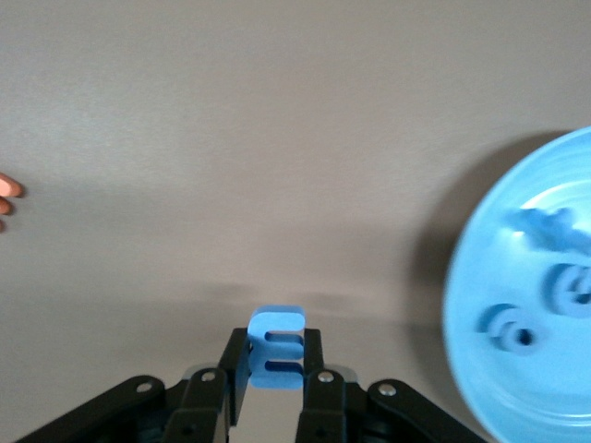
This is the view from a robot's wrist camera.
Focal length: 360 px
Is the surface at column 122, row 52 nearer the camera than the surface at column 279, row 344, or is it the reverse? Answer: surface at column 279, row 344
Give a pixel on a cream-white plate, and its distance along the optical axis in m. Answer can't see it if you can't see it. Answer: can't see it
